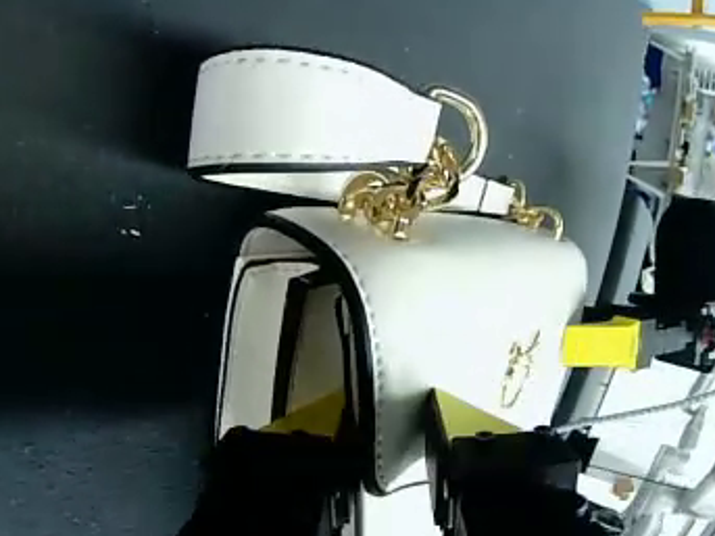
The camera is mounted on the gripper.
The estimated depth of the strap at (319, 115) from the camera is 77 mm.
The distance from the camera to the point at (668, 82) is 3427 mm.
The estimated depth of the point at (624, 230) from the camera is 962 mm.
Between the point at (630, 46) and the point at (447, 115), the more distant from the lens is the point at (630, 46).
